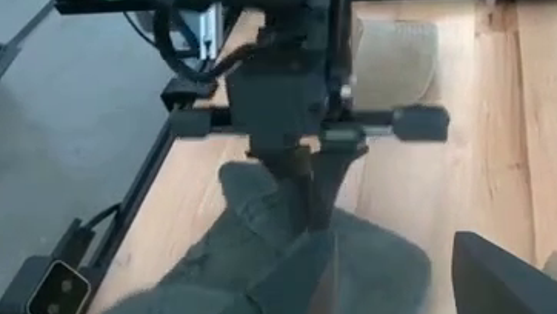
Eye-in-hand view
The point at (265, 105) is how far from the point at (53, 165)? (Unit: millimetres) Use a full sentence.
A straight line from the point at (53, 165) to the point at (265, 105) would be 1790 millimetres long.
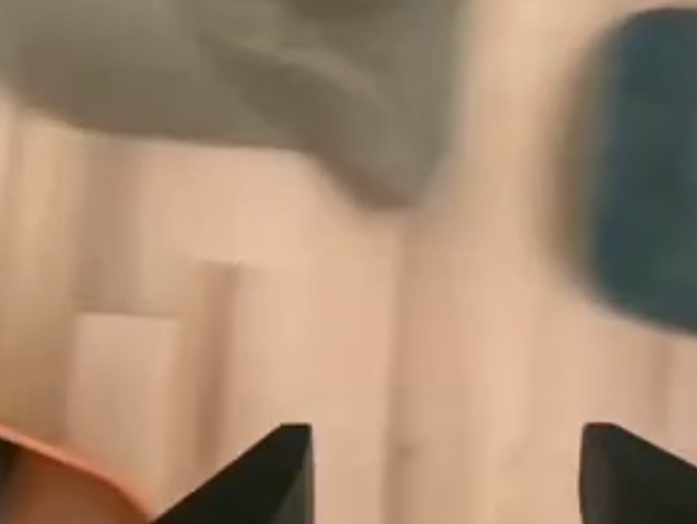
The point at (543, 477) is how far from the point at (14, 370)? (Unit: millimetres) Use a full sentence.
A straight line from the point at (14, 370) to the point at (543, 477) would be 233 millimetres long.
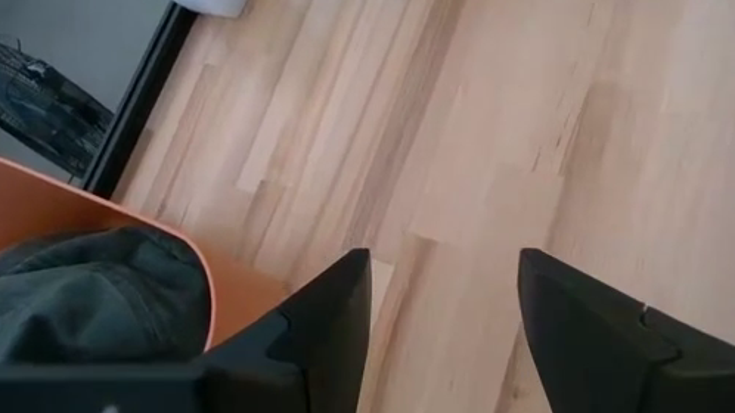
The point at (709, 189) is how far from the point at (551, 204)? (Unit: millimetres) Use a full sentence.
A straight line from the point at (551, 204) to the point at (709, 189) would be 94 millimetres long.
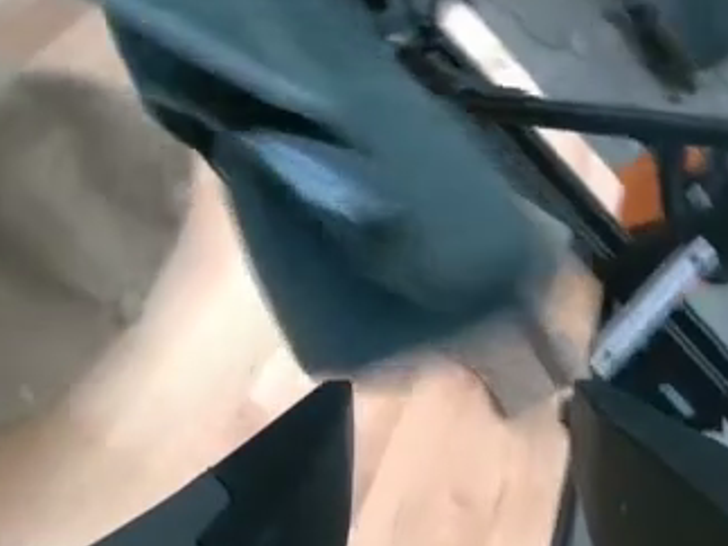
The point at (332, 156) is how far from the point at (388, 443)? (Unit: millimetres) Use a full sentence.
A straight line from the point at (388, 443) to the point at (332, 156) would be 340 millimetres long.
